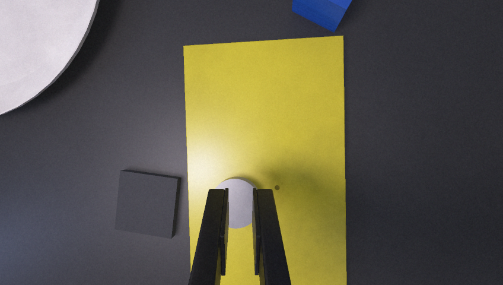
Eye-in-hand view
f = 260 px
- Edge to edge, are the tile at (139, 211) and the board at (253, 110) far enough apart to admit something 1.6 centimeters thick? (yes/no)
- No.
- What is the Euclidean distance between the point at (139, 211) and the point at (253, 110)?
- 13.4 centimeters.
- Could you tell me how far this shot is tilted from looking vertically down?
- 6°.
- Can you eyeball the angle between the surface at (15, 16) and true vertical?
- 90°.
